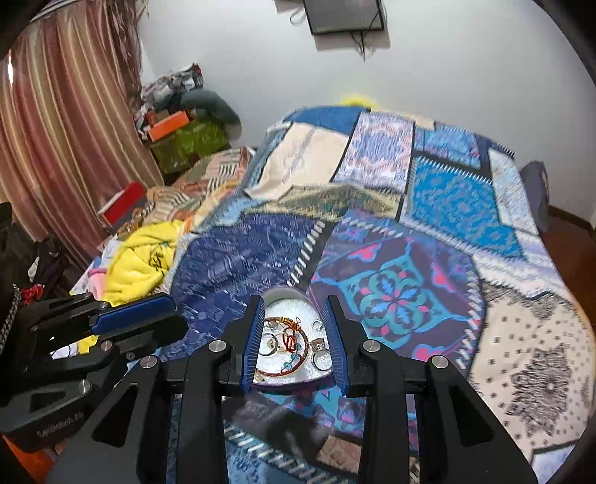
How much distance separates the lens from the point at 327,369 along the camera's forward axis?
16.7 cm

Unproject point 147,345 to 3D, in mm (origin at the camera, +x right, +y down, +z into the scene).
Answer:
(-72, 49, 91)

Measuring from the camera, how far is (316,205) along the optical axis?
34.7 centimetres

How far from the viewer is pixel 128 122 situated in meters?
1.275

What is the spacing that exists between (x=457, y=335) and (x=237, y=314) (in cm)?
23.4

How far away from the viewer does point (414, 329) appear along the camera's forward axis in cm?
18.3

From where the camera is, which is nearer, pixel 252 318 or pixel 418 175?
pixel 252 318

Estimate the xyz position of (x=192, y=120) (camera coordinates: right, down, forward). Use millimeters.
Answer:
(-674, -861, 1303)

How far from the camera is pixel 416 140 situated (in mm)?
495

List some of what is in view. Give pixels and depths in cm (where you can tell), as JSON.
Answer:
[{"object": "striped curtain", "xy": [56, 130]}, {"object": "quilt", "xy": [410, 261], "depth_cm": 23.2}, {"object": "red-brown beaded bracelet", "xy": [302, 358]}, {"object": "white tray", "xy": [283, 293], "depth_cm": 22.3}]

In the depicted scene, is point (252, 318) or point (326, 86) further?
point (326, 86)

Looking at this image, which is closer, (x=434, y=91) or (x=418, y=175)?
(x=418, y=175)

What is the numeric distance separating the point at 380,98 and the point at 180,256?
1314 millimetres

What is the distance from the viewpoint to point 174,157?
141.0 cm

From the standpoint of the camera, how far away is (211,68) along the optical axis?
1246 millimetres

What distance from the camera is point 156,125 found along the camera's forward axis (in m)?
1.167

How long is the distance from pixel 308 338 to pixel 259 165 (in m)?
0.459

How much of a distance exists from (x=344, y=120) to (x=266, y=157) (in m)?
0.266
